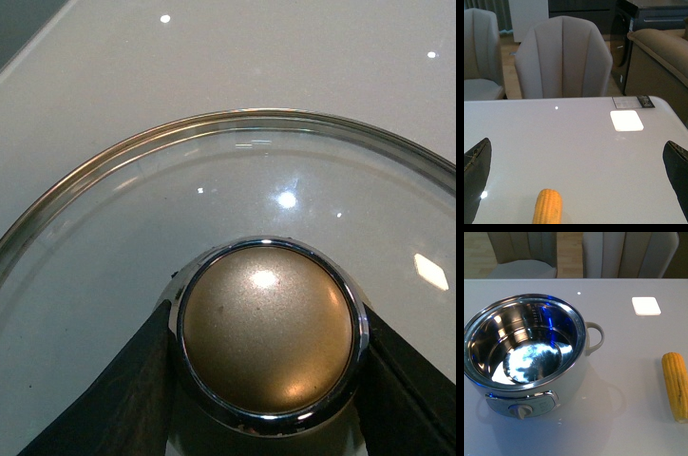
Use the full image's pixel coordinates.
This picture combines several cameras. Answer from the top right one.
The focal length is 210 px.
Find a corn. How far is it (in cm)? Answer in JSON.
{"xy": [548, 206], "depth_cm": 36.8}
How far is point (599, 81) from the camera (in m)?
1.022
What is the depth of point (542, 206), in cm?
36.8
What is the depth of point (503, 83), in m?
1.453
